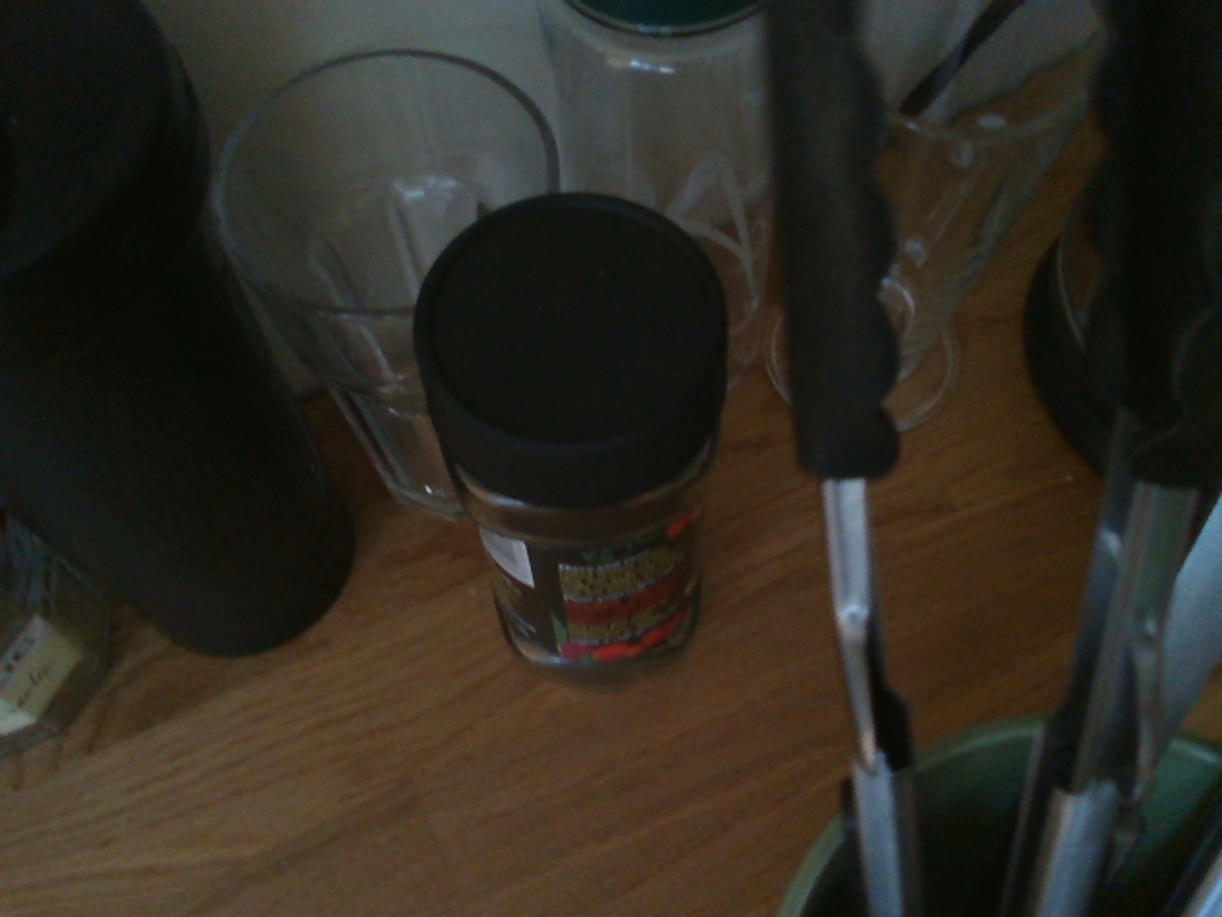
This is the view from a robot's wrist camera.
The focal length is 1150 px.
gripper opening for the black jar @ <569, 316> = 5.8 centimeters
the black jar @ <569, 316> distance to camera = 23.5 centimeters
